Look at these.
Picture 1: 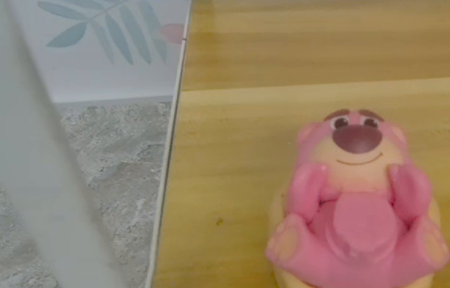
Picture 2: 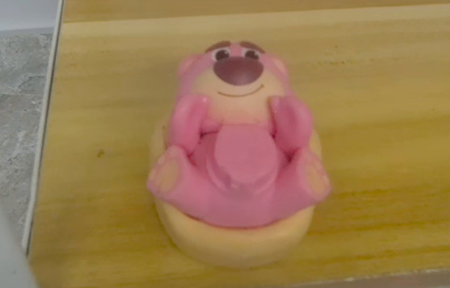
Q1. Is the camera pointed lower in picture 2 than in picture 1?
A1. Yes.

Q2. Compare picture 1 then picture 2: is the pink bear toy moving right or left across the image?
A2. Left.

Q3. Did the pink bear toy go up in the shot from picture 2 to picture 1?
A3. No.

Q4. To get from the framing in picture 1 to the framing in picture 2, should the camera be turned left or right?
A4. Right.

